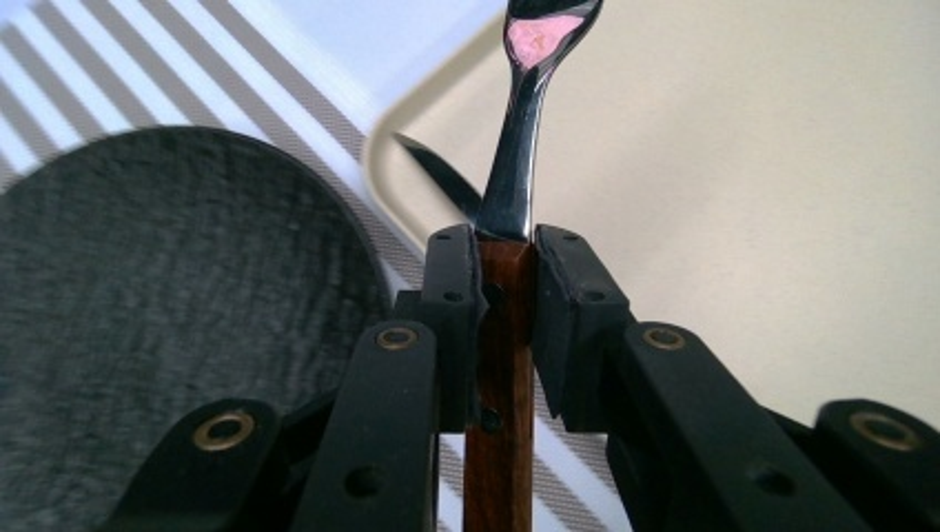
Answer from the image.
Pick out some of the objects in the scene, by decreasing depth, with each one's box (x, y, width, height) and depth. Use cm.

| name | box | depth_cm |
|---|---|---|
| beige tray | [368, 2, 572, 424] | 21.2 |
| black round pan | [0, 126, 388, 404] | 21.0 |

